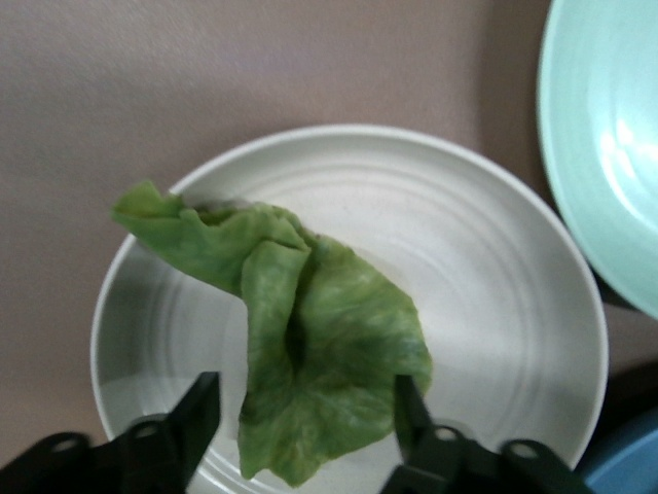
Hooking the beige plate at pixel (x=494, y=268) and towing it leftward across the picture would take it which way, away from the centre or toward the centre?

toward the centre

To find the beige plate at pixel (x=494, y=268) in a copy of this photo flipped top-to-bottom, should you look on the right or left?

right

